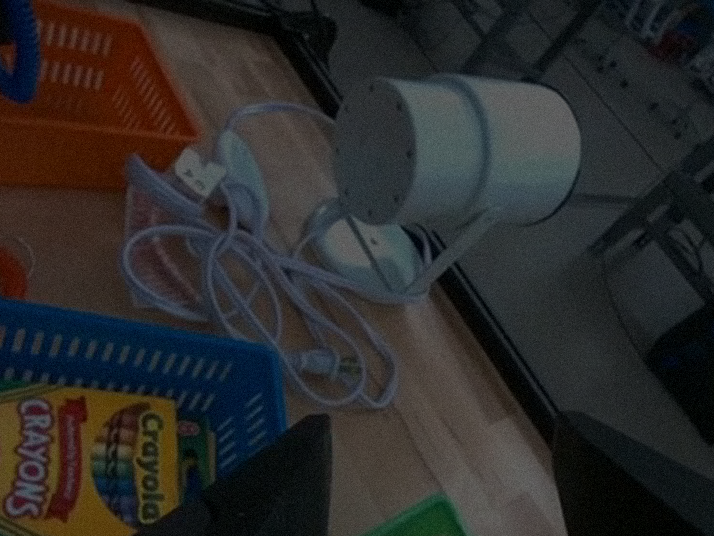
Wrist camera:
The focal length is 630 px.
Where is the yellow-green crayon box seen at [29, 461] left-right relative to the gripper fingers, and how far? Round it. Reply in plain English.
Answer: In the left-right direction, the yellow-green crayon box seen at [29, 461] is displaced from the claw by 15cm left.
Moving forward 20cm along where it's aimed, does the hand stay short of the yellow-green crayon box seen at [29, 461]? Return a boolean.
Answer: False
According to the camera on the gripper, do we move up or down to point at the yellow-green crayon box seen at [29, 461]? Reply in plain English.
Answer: To point right at the yellow-green crayon box seen at [29, 461], the image-frame shift for the gripper is down.
